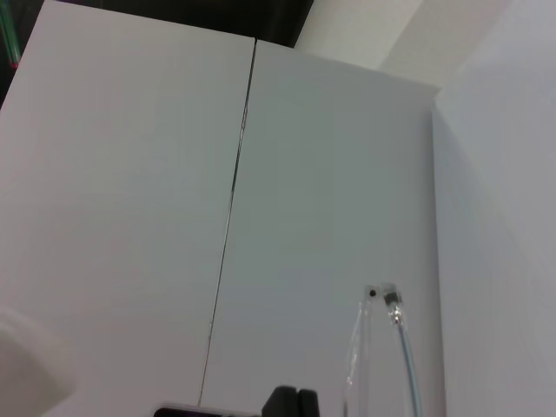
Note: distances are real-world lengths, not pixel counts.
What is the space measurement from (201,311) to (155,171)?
0.241 m

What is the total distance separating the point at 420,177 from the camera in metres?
0.982

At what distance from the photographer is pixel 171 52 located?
955mm

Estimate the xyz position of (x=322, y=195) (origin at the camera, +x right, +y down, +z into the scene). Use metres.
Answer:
(0.067, -0.026, 0.913)

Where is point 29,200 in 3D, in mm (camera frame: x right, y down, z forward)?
(-377, -15, 787)

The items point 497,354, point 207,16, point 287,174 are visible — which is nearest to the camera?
point 497,354

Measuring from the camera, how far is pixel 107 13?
0.957 metres

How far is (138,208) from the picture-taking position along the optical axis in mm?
822

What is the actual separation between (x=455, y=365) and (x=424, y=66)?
86.6 cm

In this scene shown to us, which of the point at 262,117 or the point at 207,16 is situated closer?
the point at 262,117

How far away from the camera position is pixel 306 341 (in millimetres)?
802

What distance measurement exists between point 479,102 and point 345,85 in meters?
0.260

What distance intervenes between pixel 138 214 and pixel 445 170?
1.765ft

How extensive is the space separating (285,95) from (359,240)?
305 millimetres

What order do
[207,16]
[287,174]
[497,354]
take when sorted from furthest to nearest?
[207,16] → [287,174] → [497,354]

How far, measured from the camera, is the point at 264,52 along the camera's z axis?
1007 mm

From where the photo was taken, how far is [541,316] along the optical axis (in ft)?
2.105

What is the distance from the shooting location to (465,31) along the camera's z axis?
122.3cm

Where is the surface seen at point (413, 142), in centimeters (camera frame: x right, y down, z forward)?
(24.9, -12.9, 101.0)

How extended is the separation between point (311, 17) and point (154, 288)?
240.0 centimetres

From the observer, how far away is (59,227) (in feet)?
2.563

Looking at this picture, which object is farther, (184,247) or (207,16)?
(207,16)

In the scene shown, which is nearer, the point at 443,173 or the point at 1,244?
the point at 1,244
